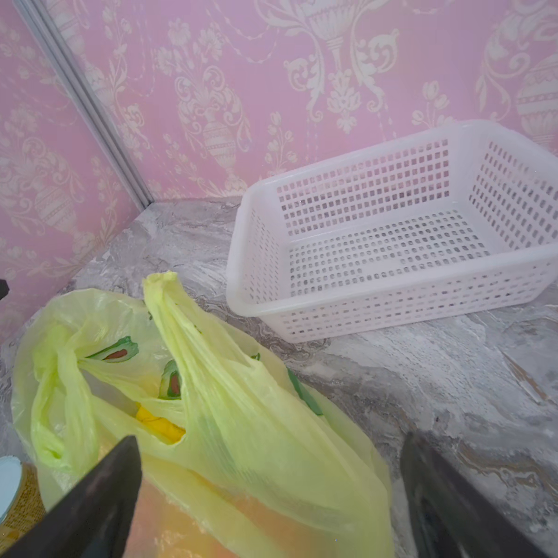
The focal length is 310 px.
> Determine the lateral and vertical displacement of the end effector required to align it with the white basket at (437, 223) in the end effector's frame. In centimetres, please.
Right: 24.9 cm; down: 5.8 cm.
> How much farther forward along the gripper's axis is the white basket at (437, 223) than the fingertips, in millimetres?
368 mm.
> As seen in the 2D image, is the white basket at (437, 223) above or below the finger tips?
Above.
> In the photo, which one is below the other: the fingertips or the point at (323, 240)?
The fingertips.
